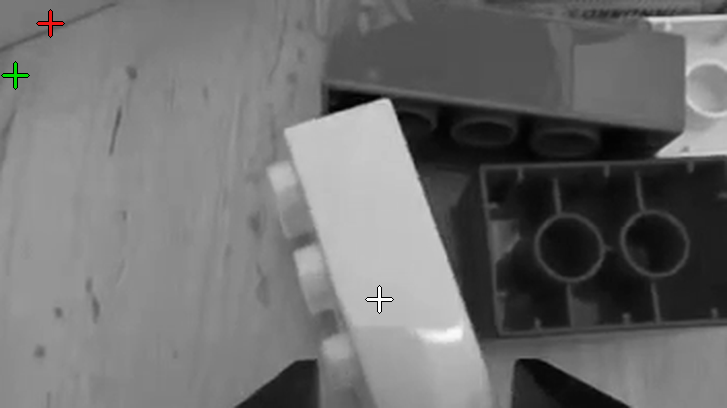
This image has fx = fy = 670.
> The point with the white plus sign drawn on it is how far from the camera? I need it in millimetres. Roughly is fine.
104 millimetres
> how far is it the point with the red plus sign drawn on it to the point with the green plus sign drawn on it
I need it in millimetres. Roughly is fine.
14 millimetres
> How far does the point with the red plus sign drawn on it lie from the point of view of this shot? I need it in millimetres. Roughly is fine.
146 millimetres
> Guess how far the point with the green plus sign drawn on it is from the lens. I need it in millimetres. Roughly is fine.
145 millimetres
